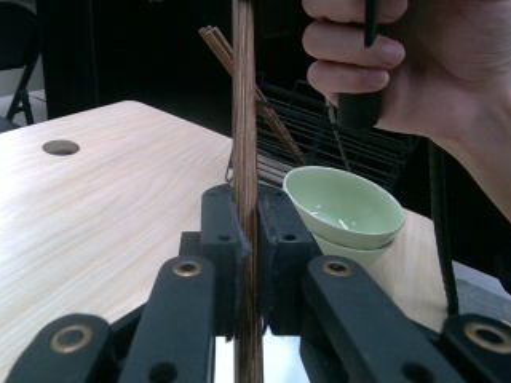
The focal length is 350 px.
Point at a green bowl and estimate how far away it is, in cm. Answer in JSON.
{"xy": [352, 211], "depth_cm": 39.2}
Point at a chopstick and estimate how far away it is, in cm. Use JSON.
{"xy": [209, 32], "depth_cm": 37.7}
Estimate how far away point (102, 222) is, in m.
0.376
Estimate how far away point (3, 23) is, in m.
0.785
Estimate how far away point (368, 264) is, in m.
0.326
